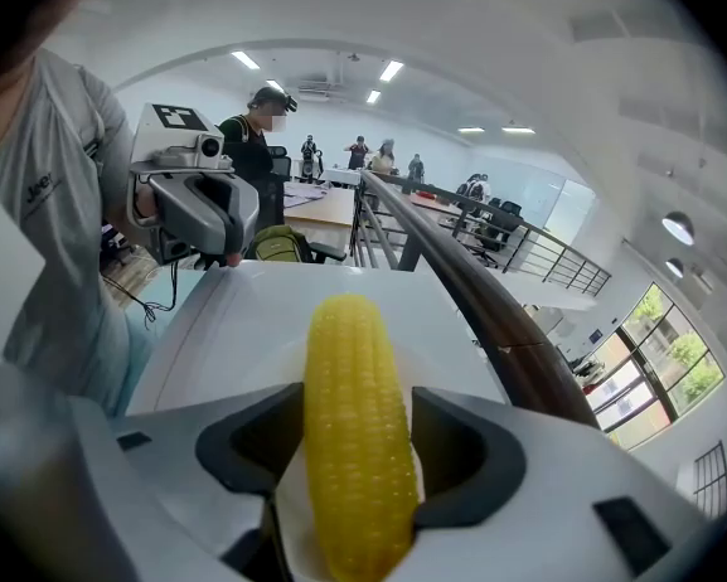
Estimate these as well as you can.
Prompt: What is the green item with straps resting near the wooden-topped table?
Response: A backpack

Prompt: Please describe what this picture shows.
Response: A gripper holds a yellow corn cob above a white surface in a bright indoor workspace, with a person holding another gripper device on the left and several people in the background.

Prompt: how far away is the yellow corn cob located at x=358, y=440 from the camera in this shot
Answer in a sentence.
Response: The yellow corn cob located at x=358, y=440 lies at roughly 8.2cm from the camera.

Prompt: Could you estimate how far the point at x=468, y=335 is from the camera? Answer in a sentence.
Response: The z-distance from the camera to the point at x=468, y=335 is 20.6cm.

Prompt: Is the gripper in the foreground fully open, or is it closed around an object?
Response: Closed around an object

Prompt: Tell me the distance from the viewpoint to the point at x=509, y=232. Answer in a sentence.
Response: The estimated depth of the point at x=509, y=232 from the camera is 251.1cm.

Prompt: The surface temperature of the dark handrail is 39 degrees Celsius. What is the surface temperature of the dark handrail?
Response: 39 degrees Celsius

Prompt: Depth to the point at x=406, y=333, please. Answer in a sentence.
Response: The camera sees the point at x=406, y=333 at a depth of 18.9cm.

